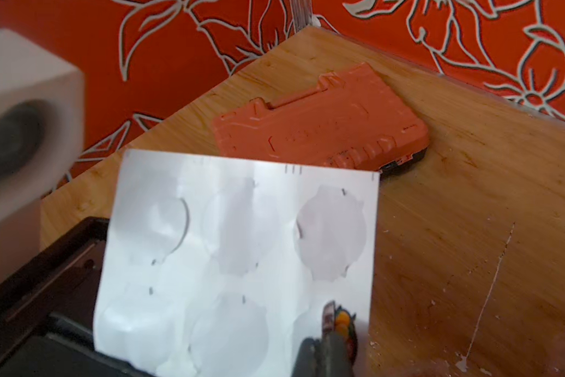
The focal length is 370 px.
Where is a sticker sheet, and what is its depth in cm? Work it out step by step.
Location: (241, 243)
Endpoints: (101, 279), (369, 306)
Size in the image = √((369 − 101)² + (306 − 279)²) = 269 px
Physical size ≈ 7.4 cm
Depth = focal length × physical size / size in the image = 370 × 7.4 / 269 = 10.2 cm
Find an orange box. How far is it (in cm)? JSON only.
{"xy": [347, 123], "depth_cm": 51.1}
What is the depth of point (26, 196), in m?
0.090
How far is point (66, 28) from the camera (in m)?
0.540
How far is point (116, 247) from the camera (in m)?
0.103
